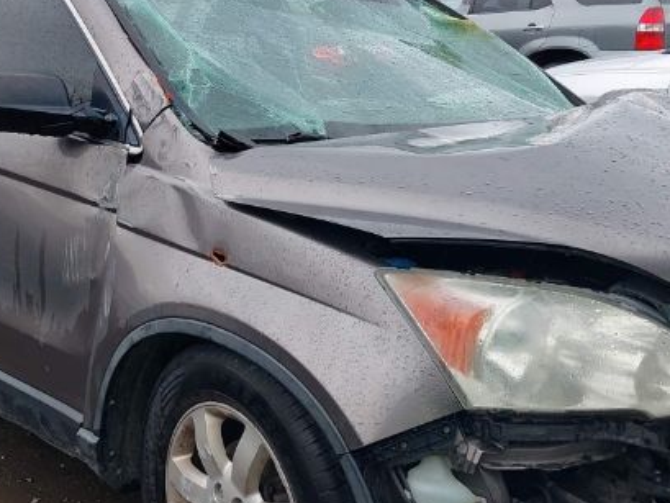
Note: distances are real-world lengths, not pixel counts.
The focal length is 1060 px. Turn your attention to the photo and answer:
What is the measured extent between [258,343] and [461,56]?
1573 mm

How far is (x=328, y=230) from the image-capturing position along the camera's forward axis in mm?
2278

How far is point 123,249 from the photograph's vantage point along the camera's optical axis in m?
2.59

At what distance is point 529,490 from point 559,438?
0.15 metres

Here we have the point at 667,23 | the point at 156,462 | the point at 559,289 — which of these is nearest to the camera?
the point at 559,289

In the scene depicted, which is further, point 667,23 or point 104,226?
point 667,23

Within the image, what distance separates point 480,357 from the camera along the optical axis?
2.04 meters

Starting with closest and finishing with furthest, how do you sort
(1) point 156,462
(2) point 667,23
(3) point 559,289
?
1. (3) point 559,289
2. (1) point 156,462
3. (2) point 667,23

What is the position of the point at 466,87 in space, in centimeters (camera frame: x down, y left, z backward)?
(-49, -39, -322)

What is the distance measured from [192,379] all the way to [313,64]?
1031mm

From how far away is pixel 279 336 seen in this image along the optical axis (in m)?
2.21

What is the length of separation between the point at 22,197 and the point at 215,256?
0.78 meters

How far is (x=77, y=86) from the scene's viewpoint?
2801 millimetres

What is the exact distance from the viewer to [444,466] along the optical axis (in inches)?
81.5

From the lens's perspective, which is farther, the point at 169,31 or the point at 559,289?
the point at 169,31

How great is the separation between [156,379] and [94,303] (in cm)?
25

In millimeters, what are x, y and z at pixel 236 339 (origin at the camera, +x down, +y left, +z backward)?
(192, 214, -2283)

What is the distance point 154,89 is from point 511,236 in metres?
1.02

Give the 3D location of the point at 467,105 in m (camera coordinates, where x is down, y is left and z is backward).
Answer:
(-0.41, -0.38, -3.09)

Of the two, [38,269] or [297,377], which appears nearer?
[297,377]

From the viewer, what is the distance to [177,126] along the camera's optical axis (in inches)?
101

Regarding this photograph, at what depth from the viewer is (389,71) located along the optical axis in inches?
123

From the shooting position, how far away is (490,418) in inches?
80.5
